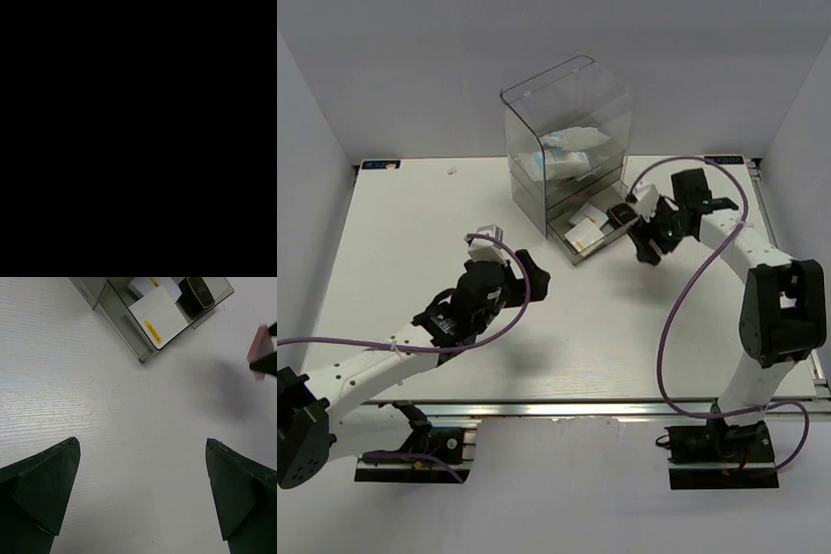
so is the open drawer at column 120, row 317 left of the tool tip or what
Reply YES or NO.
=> YES
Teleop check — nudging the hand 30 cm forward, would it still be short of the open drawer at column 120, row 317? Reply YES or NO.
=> NO
